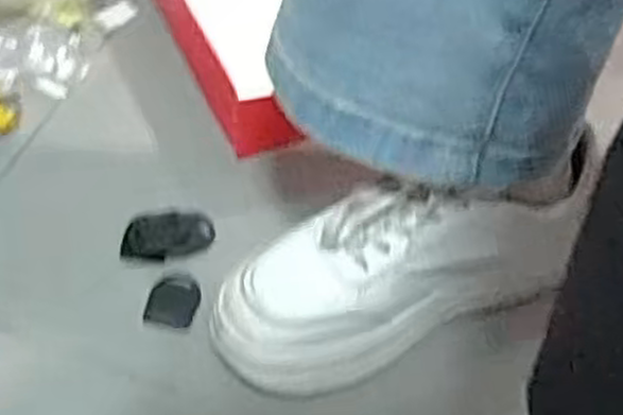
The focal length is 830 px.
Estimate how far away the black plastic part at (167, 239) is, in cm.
55.8
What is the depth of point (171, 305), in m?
0.528
